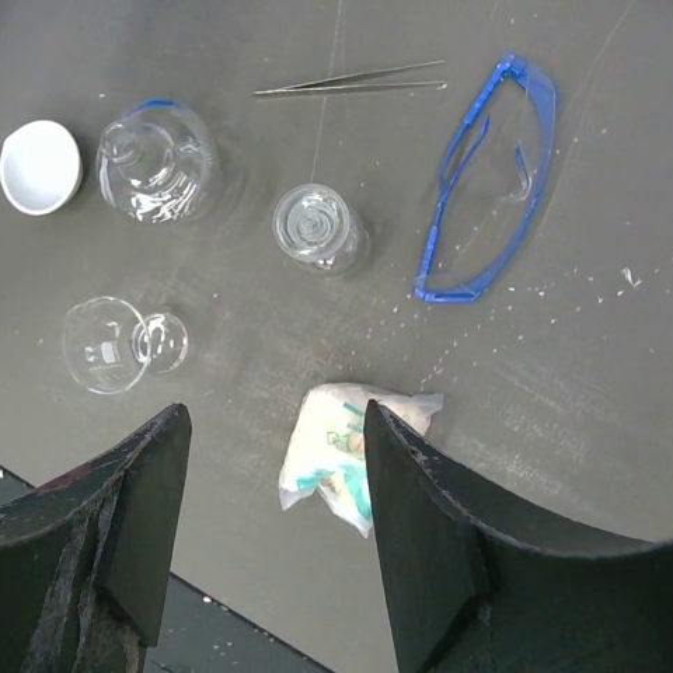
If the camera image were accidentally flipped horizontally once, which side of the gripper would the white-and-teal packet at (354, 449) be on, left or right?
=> Left.
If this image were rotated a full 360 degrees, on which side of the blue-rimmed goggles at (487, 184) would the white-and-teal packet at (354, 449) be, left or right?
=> Left.
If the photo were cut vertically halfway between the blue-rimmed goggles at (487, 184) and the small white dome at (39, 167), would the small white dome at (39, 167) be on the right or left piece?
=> Left.
